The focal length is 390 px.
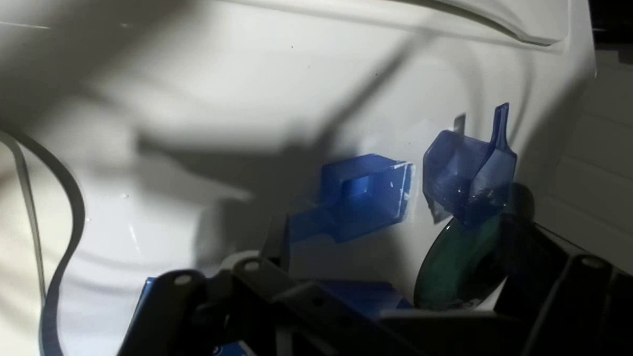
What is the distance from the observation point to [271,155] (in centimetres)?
29.8

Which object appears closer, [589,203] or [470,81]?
[470,81]

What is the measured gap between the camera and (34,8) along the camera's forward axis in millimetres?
192

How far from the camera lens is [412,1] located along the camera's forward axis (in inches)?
12.23

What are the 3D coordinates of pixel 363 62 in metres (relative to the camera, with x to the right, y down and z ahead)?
(0.037, -0.091, 0.306)

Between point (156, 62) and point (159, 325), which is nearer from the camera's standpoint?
point (159, 325)

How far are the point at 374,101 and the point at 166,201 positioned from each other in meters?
0.18

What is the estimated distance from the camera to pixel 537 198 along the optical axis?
0.57 meters

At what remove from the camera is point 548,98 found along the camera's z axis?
47.6 centimetres

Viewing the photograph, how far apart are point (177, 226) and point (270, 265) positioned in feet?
0.61

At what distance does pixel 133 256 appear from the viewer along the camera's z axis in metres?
0.27

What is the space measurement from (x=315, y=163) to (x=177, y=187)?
0.11 meters

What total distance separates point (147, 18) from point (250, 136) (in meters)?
0.10

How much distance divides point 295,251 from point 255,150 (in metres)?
0.11

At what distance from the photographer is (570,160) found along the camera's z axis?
1.50m

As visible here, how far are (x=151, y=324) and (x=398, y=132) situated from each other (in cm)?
30.4

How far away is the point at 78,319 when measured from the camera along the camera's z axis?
27.3cm

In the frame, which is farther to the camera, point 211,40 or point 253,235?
point 253,235

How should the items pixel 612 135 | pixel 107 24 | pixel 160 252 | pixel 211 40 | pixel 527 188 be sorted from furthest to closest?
pixel 612 135
pixel 527 188
pixel 160 252
pixel 211 40
pixel 107 24

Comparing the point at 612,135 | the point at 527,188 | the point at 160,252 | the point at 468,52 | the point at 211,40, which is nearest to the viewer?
the point at 211,40

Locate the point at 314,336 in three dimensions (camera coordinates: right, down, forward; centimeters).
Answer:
(0.0, 3.4, 8.4)

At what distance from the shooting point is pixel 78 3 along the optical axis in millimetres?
200

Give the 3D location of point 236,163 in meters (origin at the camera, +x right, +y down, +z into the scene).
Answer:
(-0.059, -0.011, 0.285)
